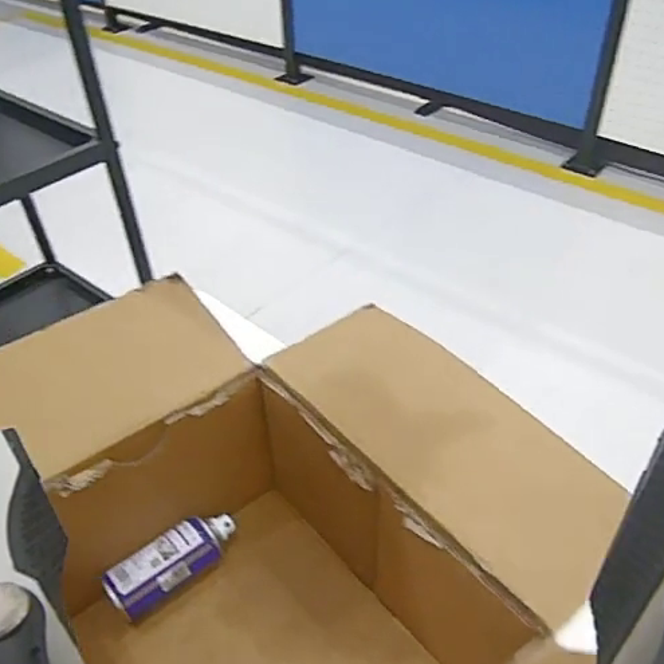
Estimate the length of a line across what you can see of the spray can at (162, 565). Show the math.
Real span ~ 11.3 cm
Opposite edges: (112, 602), (229, 517)
Span in pixels = sqrt((229 - 112)**2 + (602 - 517)**2) = 145 px
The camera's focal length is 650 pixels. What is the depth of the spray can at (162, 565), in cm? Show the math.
Distance = focal length * real span / span in pixels = 650 * 11.3 / 145 = 50.7 cm
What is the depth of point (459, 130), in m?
2.566
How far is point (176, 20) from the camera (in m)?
3.244
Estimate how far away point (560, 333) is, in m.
1.710
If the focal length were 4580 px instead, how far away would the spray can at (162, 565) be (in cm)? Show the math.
Distance = focal length * real span / span in pixels = 4580 * 11.3 / 145 = 356.9 cm
